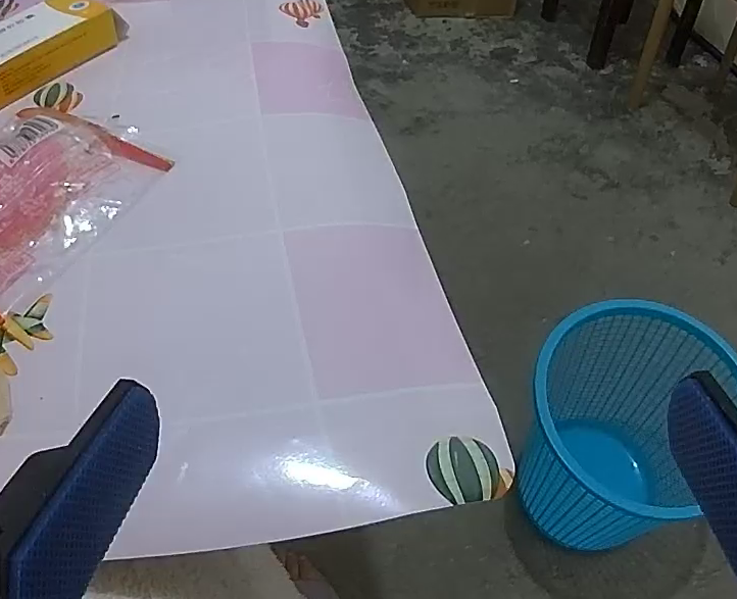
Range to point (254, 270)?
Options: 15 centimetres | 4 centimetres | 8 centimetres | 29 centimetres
29 centimetres
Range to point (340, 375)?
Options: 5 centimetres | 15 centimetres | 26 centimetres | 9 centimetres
26 centimetres
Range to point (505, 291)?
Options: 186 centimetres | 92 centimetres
92 centimetres
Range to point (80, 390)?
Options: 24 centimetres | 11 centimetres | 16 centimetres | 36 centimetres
24 centimetres
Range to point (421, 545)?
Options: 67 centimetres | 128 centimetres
67 centimetres
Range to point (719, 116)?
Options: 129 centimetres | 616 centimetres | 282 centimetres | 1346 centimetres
129 centimetres
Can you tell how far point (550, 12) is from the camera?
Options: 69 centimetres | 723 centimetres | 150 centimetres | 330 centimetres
150 centimetres
